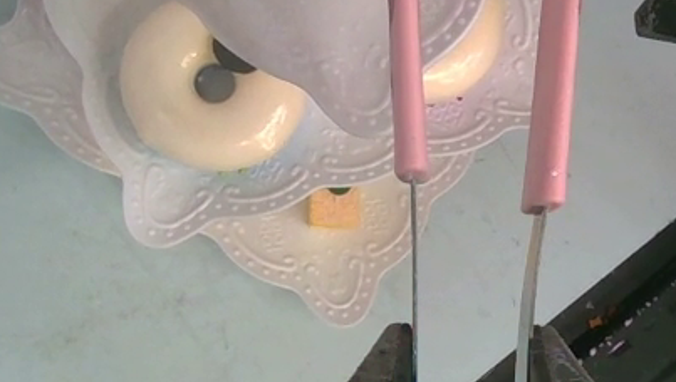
which one closer to camera, pixel (235,32) or pixel (646,372)?
pixel (235,32)
Identify the one closer to the camera: pixel (64,72) or pixel (237,106).
pixel (237,106)
What distance is there between pixel (641,297) and pixel (346,106)?
around 36.5 centimeters
Pixel (10,84) is how far from the camera?
around 42.7 centimeters
I'd like the distance from the camera to pixel (641,297).
around 47.0 centimeters
What's the range from the camera to pixel (346,106)?
around 18.4 centimeters
Between pixel (10,84) and pixel (237,106), what's the distance?
around 18.5 centimeters
